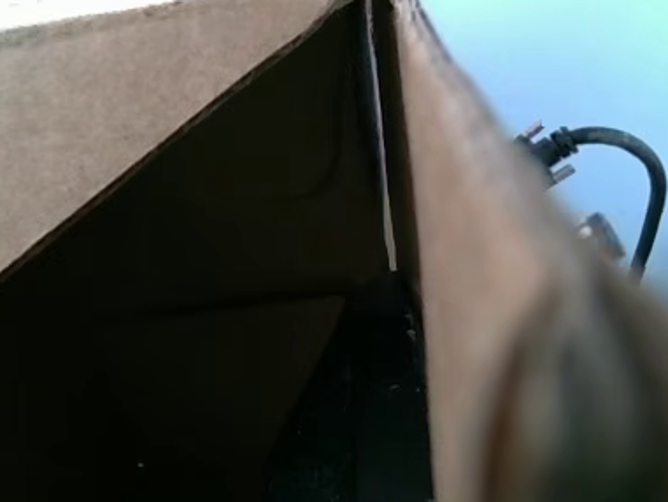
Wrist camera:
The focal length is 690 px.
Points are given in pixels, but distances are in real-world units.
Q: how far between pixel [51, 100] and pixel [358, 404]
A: Around 38mm, point to point.
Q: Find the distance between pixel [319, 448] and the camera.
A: Somewhere near 64mm.
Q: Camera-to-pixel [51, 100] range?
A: It's about 54mm away.
